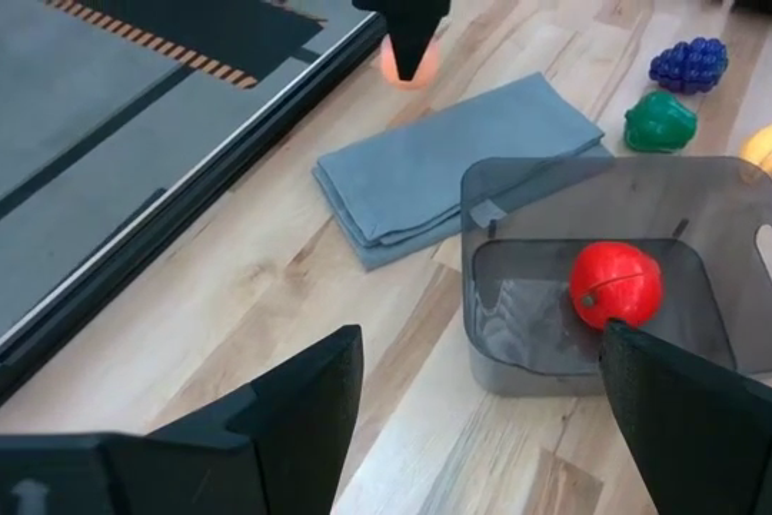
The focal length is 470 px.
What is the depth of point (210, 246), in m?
0.365
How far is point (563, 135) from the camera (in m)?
0.407
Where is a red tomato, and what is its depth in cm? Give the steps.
Pixel: (614, 283)
Edges: (569, 286), (664, 286)
Span in the image = 664 - 569 = 95 px
Actual span ≈ 5.8 cm
Depth = focal length · actual span / span in the image = 470 · 5.8 / 95 = 28.7 cm
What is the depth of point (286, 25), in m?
2.048
